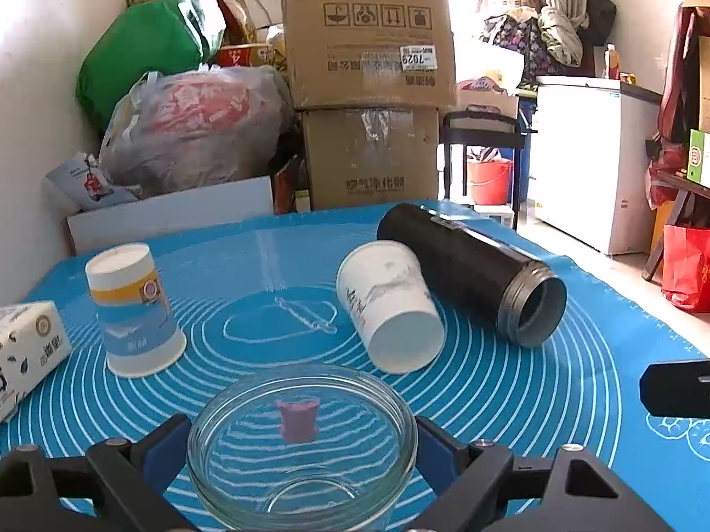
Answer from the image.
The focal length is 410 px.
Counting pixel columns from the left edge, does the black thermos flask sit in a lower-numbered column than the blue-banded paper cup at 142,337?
no
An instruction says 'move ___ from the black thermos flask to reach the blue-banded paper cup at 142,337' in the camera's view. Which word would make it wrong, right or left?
right
